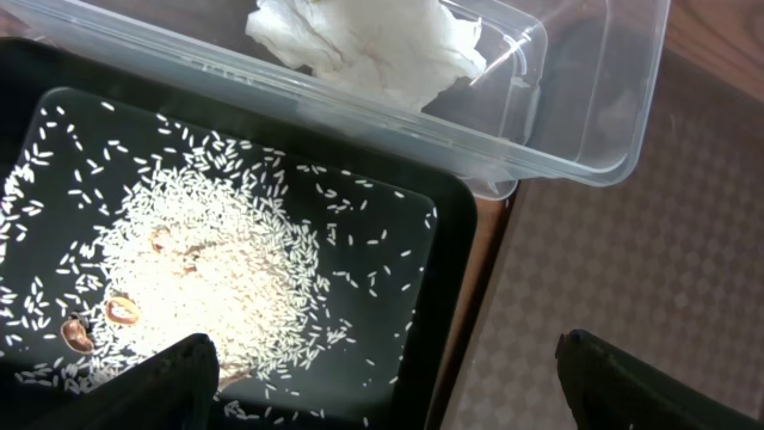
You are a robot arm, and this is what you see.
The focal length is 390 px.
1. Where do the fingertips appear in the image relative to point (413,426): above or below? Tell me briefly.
The fingertips appear above point (413,426) in the image.
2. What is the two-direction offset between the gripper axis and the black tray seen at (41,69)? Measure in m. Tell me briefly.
It's 0.183m left and 0.052m up.
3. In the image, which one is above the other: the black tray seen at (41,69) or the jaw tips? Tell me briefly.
In the image, the black tray seen at (41,69) is above the jaw tips.
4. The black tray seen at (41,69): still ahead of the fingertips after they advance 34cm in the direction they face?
no
